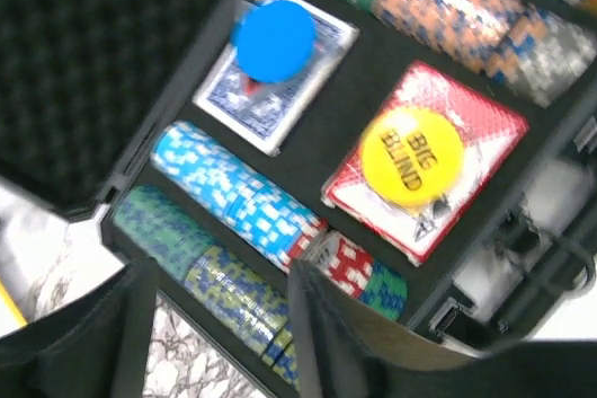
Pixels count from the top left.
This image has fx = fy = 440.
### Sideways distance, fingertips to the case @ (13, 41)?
Probably 0.149 m to the left.

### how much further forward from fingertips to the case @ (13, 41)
0.201 m in the pointing direction.

